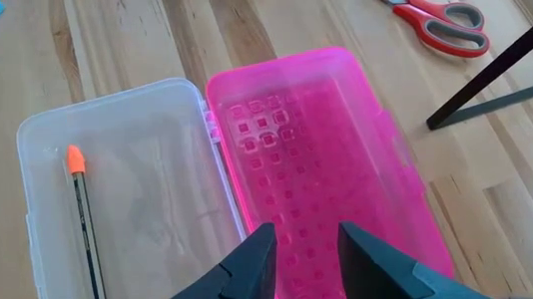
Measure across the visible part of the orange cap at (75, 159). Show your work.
Physical size ≈ 2.2 cm
Edge pixels: (74, 145), (76, 172)
Apparent size = √((76 − 74)² + (172 − 145)²) = 27 px
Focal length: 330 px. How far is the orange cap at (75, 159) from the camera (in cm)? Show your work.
Depth = focal length × physical size ÷ apparent size = 330 × 2.2 ÷ 27 = 26.9 cm
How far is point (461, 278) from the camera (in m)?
0.267
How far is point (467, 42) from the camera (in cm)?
34.0
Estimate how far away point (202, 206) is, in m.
0.261
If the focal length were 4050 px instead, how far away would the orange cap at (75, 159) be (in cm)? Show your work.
Depth = focal length × physical size ÷ apparent size = 4050 × 2.2 ÷ 27 = 330.0 cm
